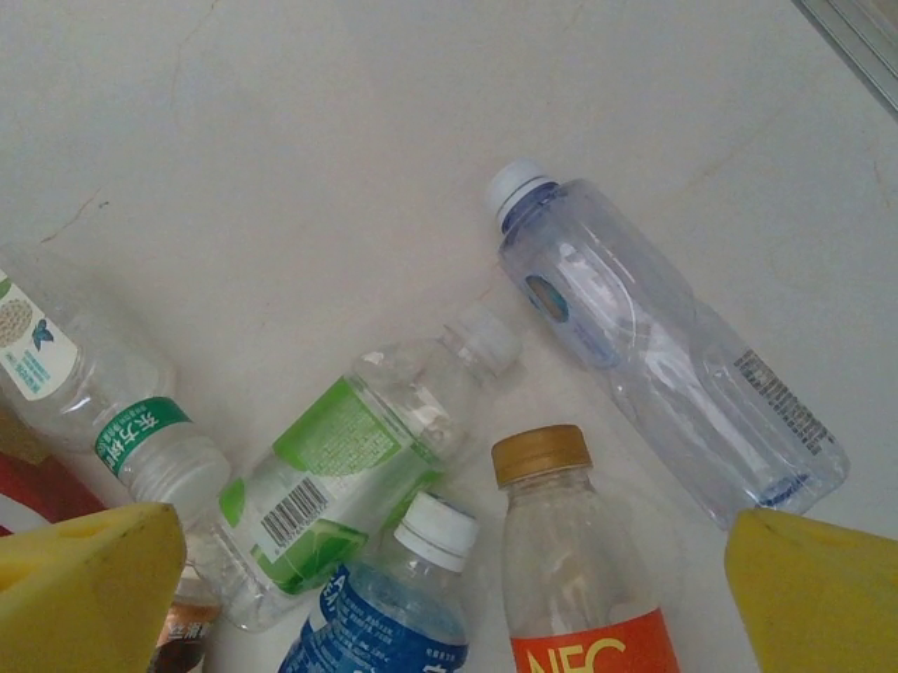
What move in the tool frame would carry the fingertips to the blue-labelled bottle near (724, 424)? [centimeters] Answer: right by 10.0, then down by 4.6, then forward by 9.7
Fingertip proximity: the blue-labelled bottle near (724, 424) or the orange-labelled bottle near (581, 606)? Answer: orange-labelled bottle
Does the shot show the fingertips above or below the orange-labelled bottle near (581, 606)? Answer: above
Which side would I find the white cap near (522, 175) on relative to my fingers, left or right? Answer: right
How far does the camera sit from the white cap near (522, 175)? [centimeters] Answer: 24.8
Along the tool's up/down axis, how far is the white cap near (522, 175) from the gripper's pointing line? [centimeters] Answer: up by 2.6
